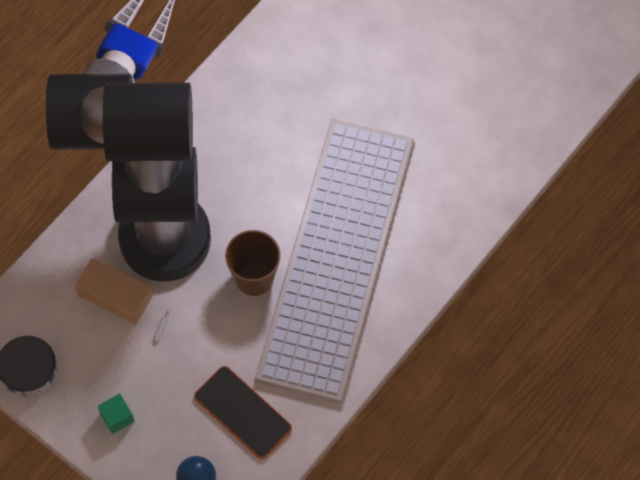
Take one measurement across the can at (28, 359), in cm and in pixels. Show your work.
True size ~ 8.8 cm
Opposite edges: (28, 397), (29, 336)
Size in pixels = sqrt((29 - 28)**2 + (397 - 336)**2) = 61 px
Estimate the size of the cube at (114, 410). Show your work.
True size ~ 4.6 cm
Opposite edges: (108, 399), (123, 427)
Size in pixels = sqrt((123 - 108)**2 + (427 - 399)**2) = 32 px
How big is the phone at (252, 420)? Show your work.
True size ~ 13.9 cm
Opposite edges: (208, 380), (278, 444)
Size in pixels = sqrt((278 - 208)**2 + (444 - 380)**2) = 95 px
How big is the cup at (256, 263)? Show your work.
True size ~ 9.3 cm
Opposite edges: (241, 232), (269, 288)
Size in pixels = sqrt((269 - 241)**2 + (288 - 232)**2) = 63 px
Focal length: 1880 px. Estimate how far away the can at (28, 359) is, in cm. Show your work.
Distance = focal length * true size / size in pixels = 1880 * 8.8 / 61 = 271.2 cm
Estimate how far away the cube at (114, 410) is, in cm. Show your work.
Distance = focal length * true size / size in pixels = 1880 * 4.6 / 32 = 270.2 cm
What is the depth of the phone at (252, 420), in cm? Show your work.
Distance = focal length * true size / size in pixels = 1880 * 13.9 / 95 = 275.1 cm
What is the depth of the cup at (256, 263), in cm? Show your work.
Distance = focal length * true size / size in pixels = 1880 * 9.3 / 63 = 277.5 cm
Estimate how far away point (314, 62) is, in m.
2.913
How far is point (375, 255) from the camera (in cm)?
277.2
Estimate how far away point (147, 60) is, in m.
2.684
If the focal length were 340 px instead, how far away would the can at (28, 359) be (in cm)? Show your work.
Distance = focal length * true size / size in pixels = 340 * 8.8 / 61 = 49.0 cm
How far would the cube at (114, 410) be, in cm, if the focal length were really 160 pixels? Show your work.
Distance = focal length * true size / size in pixels = 160 * 4.6 / 32 = 23.0 cm
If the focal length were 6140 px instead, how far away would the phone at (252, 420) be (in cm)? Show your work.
Distance = focal length * true size / size in pixels = 6140 * 13.9 / 95 = 898.4 cm
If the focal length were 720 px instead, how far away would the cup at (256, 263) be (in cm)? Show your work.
Distance = focal length * true size / size in pixels = 720 * 9.3 / 63 = 106.3 cm
